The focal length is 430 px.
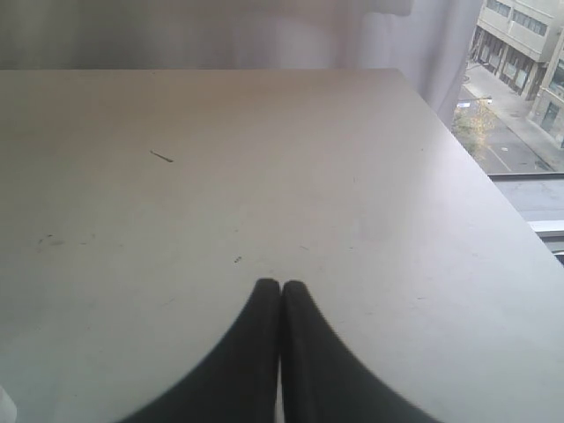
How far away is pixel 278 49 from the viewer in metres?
0.695

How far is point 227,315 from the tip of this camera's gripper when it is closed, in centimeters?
19.2

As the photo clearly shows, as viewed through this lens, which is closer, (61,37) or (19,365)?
(19,365)

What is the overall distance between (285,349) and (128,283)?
26.3 cm

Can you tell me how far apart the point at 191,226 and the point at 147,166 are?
0.114 metres

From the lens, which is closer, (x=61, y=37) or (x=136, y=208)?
(x=136, y=208)

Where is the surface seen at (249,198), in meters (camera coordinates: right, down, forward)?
(-0.029, 0.006, 0.408)

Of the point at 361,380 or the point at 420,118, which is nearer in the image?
the point at 361,380

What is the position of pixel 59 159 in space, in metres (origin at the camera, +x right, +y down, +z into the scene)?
(-0.233, -0.034, 0.462)

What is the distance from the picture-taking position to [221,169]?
449 millimetres

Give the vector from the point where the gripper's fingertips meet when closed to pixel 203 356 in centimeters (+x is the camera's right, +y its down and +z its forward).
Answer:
(-4.9, 7.2, 15.6)

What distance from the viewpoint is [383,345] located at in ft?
0.926

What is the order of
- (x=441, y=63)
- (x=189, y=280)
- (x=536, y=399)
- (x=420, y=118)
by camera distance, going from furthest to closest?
(x=441, y=63) → (x=420, y=118) → (x=189, y=280) → (x=536, y=399)

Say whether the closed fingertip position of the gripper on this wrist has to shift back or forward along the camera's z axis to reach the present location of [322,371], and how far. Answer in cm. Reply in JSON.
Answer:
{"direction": "back", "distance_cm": 4.6}

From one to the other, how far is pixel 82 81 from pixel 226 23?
229mm

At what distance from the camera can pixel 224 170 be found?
448mm

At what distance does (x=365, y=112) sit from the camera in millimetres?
556

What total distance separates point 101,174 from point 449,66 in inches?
22.09

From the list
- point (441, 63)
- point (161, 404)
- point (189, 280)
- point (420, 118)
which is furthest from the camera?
point (441, 63)

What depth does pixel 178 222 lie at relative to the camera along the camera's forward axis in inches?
15.02

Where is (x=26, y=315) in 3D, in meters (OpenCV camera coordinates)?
(-0.175, 0.084, 0.302)

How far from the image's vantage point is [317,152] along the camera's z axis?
0.477 metres

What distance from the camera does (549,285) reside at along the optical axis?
32.5 centimetres

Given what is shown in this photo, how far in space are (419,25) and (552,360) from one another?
1.809ft

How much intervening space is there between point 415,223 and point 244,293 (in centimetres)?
16.4

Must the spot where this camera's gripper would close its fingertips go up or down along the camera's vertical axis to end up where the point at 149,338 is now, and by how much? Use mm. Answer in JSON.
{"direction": "down", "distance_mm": 64}

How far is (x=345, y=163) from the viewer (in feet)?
1.505
